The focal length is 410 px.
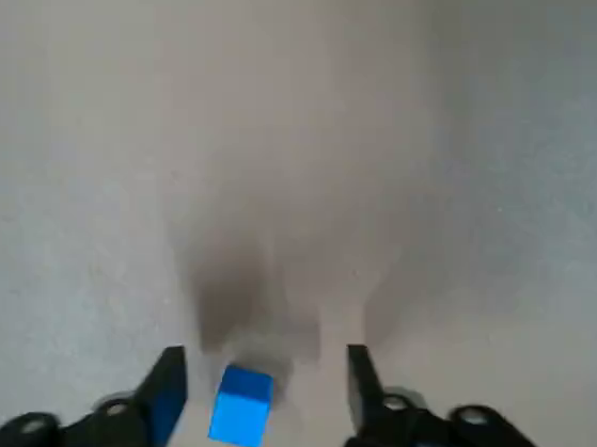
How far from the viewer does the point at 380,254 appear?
0.547 ft

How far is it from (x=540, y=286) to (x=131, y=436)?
159 mm

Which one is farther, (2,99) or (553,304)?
(553,304)

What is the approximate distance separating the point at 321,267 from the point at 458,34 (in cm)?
10.3

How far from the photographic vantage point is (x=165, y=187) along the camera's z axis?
0.16 m

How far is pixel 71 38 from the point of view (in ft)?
0.48

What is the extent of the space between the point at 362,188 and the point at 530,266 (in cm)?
7.6

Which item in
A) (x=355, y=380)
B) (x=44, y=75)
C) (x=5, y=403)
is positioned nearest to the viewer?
(x=355, y=380)

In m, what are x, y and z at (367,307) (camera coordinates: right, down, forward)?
(0.028, 0.034, 0.170)

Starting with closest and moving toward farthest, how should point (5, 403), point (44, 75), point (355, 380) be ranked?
point (355, 380)
point (44, 75)
point (5, 403)

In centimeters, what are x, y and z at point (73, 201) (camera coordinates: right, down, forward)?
(-8.7, -0.9, 15.7)

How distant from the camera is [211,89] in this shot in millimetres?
153

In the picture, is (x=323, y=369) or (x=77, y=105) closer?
(x=77, y=105)

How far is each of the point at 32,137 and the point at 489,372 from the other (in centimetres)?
20.6

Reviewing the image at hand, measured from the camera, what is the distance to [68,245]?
0.16 m

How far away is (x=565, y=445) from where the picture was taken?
0.18 m

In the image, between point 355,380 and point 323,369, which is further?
point 323,369

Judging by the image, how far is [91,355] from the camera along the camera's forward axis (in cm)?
16.7

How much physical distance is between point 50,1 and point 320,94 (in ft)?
0.34

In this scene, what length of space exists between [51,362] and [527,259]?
0.649ft

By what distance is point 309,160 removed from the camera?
0.522 feet

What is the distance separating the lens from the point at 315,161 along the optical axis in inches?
6.27

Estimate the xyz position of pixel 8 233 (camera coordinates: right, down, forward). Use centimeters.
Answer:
(-11.3, 0.4, 15.7)
